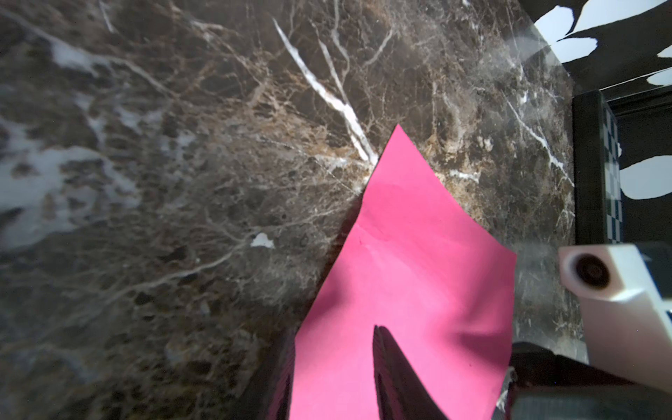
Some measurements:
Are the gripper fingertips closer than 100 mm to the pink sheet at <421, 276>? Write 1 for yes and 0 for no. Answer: 1
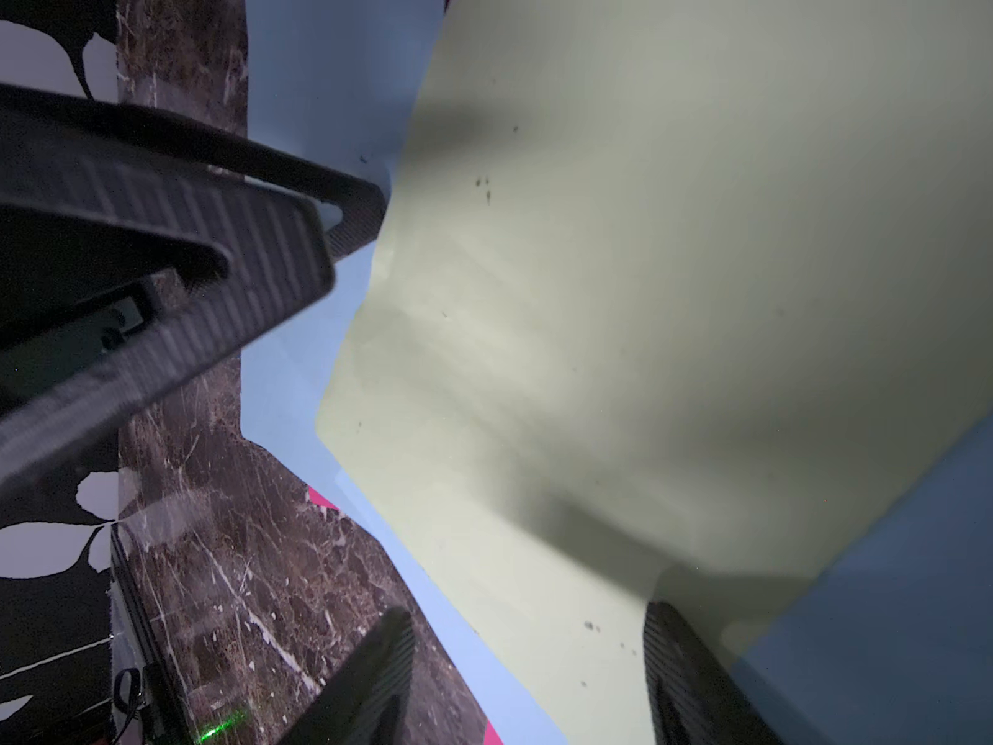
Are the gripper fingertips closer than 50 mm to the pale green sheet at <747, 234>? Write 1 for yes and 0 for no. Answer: 0
